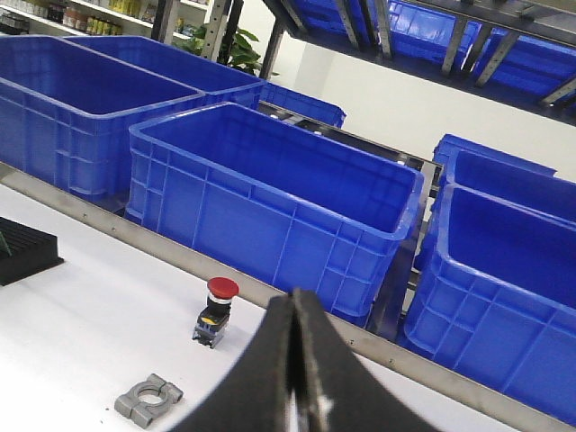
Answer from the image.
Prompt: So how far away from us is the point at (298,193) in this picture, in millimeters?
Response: Approximately 916 mm.

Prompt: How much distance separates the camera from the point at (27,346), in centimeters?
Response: Close to 45.1 cm.

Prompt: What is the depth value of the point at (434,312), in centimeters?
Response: 57.4 cm or so.

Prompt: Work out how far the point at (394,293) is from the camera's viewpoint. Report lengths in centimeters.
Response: About 71.5 cm from the camera.

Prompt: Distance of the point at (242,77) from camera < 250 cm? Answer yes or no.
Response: yes

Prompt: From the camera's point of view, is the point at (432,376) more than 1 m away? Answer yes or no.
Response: no

